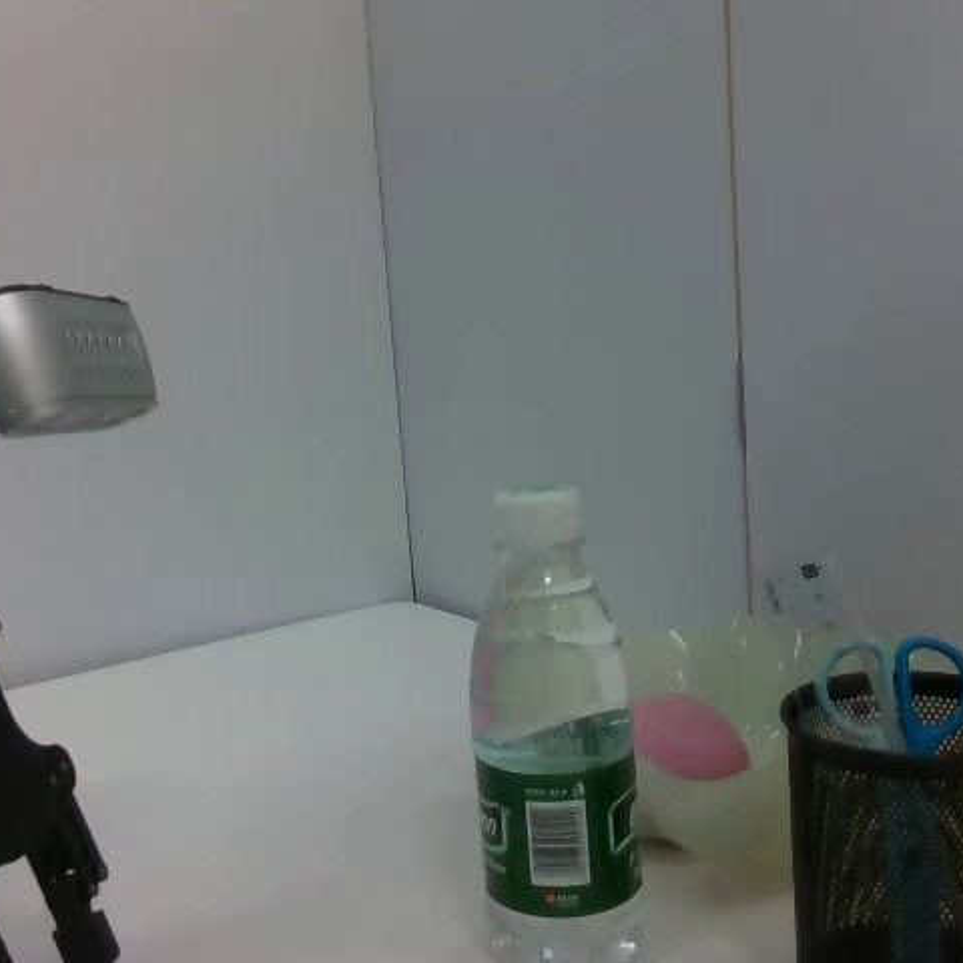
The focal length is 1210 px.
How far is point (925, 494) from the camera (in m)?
0.59
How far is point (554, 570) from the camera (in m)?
0.43
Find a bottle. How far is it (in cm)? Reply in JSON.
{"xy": [548, 671], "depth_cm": 42.8}
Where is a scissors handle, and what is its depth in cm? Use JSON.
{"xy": [921, 737], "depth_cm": 40.9}
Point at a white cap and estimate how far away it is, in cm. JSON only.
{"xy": [534, 516], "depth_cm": 42.3}
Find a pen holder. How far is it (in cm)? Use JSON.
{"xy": [917, 851], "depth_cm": 37.5}
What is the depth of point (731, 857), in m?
0.52
